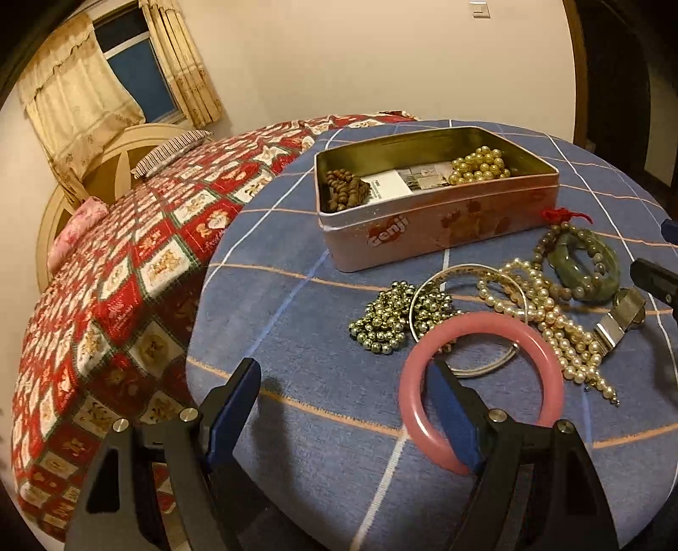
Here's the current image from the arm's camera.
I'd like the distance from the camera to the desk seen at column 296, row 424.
The image puts the desk seen at column 296, row 424 at a depth of 10.8cm.
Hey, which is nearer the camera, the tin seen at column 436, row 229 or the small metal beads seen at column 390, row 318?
For the tin seen at column 436, row 229 versus the small metal beads seen at column 390, row 318, closer to the camera is the small metal beads.
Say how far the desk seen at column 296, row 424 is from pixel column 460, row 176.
A straight line from the desk seen at column 296, row 424 to pixel column 460, row 176 would be 26.2cm long.
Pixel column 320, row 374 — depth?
Along the camera's viewing axis, pixel column 320, row 374 is 12.7cm out.
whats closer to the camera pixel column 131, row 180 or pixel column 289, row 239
Looking at pixel column 131, row 180 and pixel column 289, row 239, the camera sits closer to pixel column 289, row 239.
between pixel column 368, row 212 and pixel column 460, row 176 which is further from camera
Seen from the camera, of pixel column 368, row 212 and pixel column 460, row 176 the further one is pixel column 460, row 176.
